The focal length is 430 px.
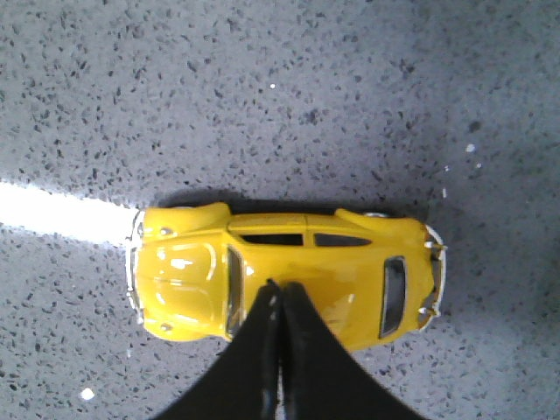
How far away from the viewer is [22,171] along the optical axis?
159mm

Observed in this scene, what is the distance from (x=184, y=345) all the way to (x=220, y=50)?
0.113 metres

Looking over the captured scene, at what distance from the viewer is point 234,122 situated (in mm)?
158

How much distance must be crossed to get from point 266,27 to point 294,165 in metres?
0.050

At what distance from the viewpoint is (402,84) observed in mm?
157

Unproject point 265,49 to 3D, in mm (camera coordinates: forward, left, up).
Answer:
(154, 6, 54)

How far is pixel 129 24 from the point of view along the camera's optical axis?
15.3cm

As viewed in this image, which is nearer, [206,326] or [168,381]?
[206,326]

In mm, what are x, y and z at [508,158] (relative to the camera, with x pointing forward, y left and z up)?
(161, -84, 16)

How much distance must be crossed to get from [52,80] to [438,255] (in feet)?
0.495

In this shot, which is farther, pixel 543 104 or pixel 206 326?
pixel 543 104

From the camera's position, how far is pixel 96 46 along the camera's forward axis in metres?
0.153

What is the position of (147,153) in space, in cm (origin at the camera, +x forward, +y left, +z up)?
(15.9, 5.0, 1.7)

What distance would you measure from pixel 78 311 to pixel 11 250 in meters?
0.034

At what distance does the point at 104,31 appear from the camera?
153 mm

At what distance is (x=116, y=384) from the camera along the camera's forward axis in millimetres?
172

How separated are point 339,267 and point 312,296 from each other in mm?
12

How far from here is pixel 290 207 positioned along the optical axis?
16.3 centimetres

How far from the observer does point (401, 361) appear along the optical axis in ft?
0.563

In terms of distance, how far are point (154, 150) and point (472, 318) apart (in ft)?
0.454

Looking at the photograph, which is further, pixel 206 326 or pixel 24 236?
pixel 24 236
